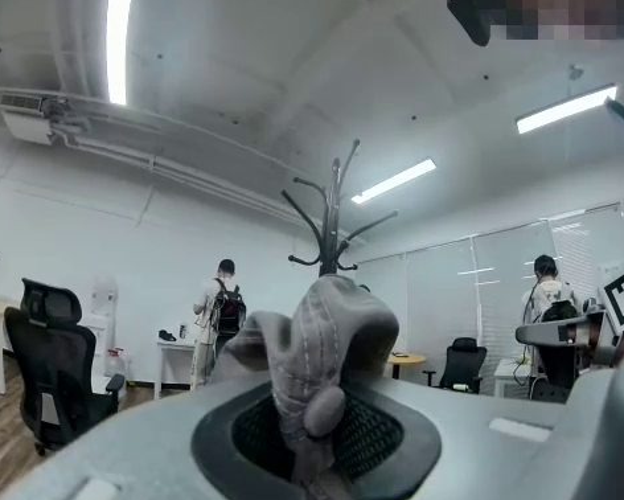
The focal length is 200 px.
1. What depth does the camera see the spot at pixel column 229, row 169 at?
Roughly 9.7 feet.
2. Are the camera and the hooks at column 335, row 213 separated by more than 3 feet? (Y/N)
N.
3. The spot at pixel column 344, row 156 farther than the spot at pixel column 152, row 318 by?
Roughly 4.1 feet.
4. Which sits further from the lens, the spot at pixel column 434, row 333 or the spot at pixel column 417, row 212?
The spot at pixel column 417, row 212.
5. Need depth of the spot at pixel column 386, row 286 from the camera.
Roughly 11.4 feet.
